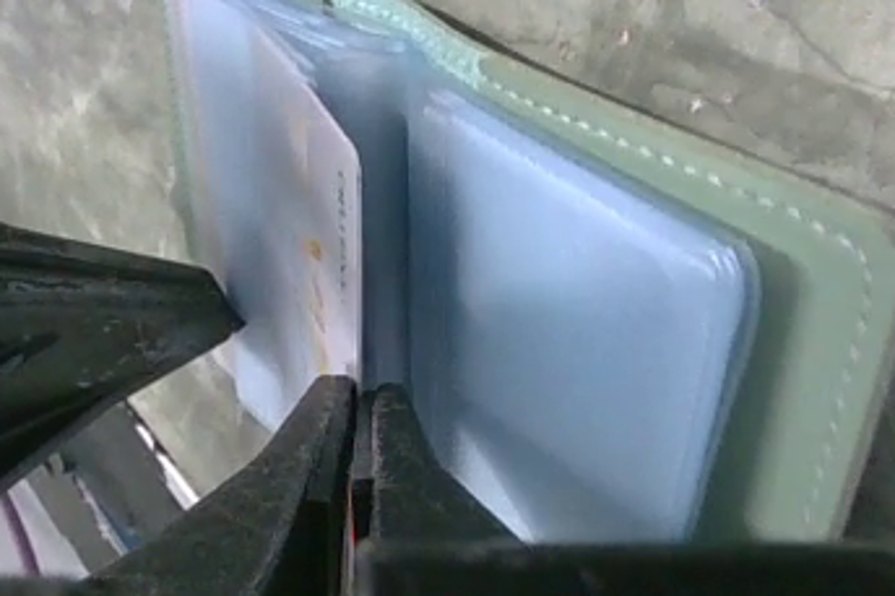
| the card holder near column 826, row 256 lateral offset | right by 45 millimetres |
